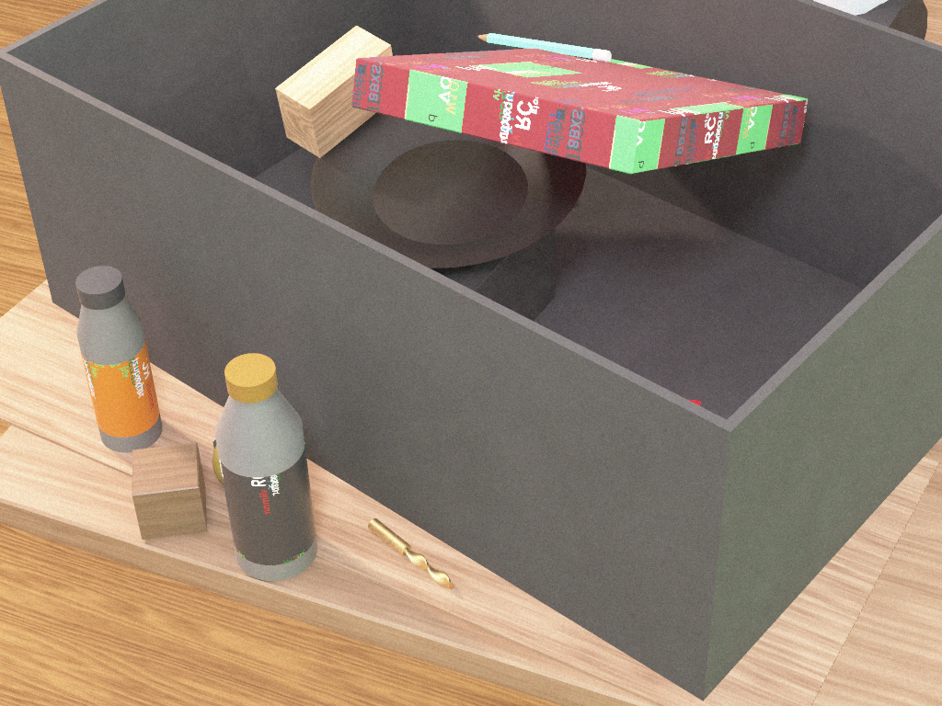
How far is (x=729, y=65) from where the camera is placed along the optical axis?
1264mm

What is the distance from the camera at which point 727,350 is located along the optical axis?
1.243 m

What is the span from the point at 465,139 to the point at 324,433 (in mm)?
269

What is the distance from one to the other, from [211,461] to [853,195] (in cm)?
50.3

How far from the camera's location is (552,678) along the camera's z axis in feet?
3.385

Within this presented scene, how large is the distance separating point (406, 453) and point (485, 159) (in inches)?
10.80

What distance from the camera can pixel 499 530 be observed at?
1.060m

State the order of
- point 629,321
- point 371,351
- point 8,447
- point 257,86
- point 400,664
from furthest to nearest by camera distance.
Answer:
point 400,664 → point 257,86 → point 629,321 → point 8,447 → point 371,351

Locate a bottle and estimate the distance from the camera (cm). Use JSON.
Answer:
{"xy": [265, 472], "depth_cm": 102.7}

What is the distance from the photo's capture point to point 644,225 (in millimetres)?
1360

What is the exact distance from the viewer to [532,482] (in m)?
1.008

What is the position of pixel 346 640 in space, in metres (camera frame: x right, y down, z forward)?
(-0.140, 0.324, 1.925)

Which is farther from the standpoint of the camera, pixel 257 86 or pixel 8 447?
pixel 257 86

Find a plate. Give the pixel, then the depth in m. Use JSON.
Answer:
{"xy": [443, 191], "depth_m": 1.237}

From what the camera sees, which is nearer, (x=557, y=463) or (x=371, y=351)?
(x=557, y=463)

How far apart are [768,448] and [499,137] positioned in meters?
0.277

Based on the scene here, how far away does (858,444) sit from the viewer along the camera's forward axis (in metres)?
1.038

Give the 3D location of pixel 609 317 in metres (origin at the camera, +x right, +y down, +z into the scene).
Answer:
(0.103, -0.026, 1.275)

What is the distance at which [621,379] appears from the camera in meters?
0.902
